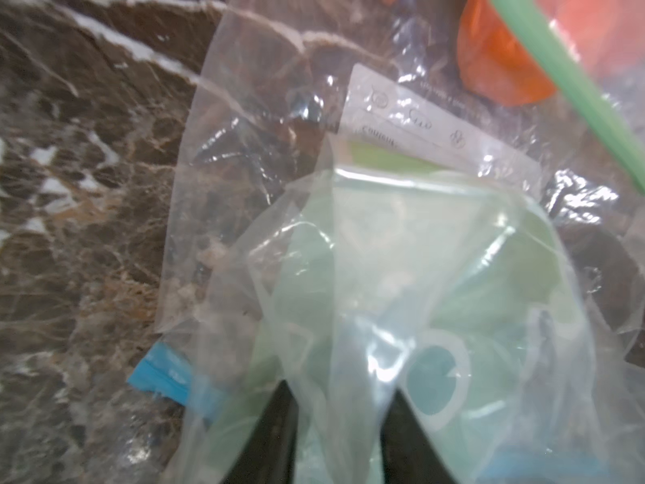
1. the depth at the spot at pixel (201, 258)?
0.110 m
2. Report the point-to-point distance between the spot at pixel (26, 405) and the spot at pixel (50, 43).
0.118 m
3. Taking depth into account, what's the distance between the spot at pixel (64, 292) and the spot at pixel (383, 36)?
0.178 m
